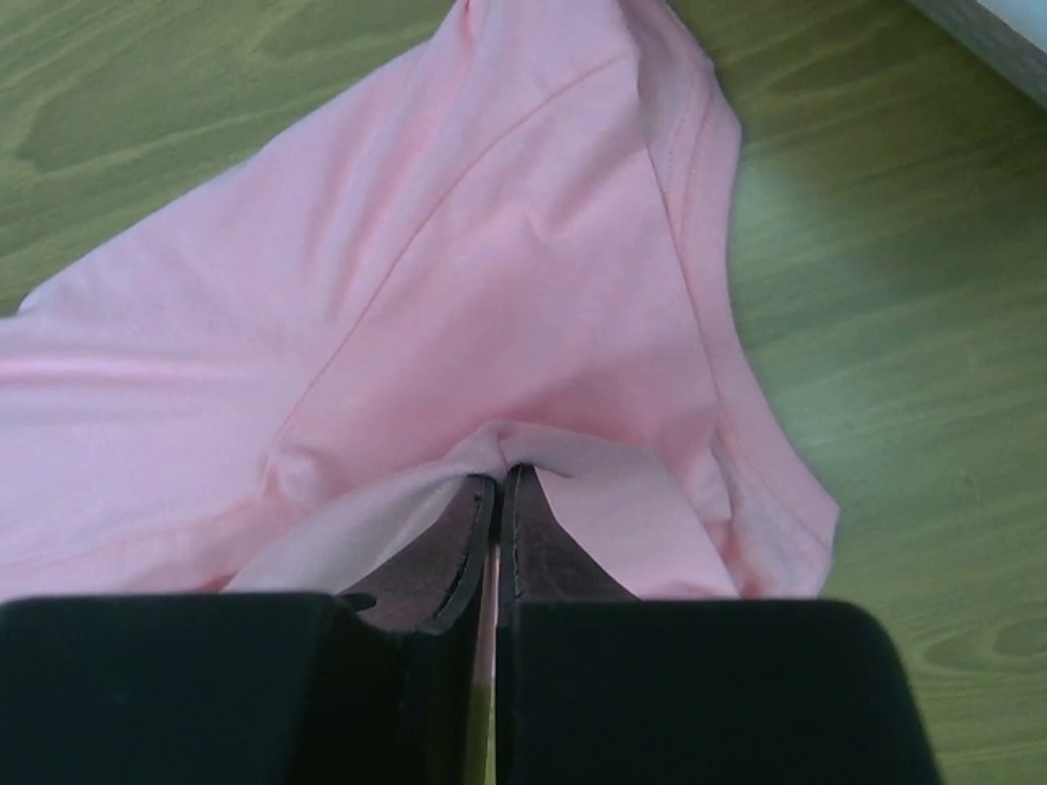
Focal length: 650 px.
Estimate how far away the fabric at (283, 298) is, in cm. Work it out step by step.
True size ≈ 27.3 cm
Edges: (28, 298), (727, 298)
Size in the image = 727 - 28 = 699 px
Depth = focal length · true size / size in the image = 650 · 27.3 / 699 = 25.4 cm
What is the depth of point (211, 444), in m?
0.26
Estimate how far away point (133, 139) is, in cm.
24.0
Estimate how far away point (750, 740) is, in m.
0.03
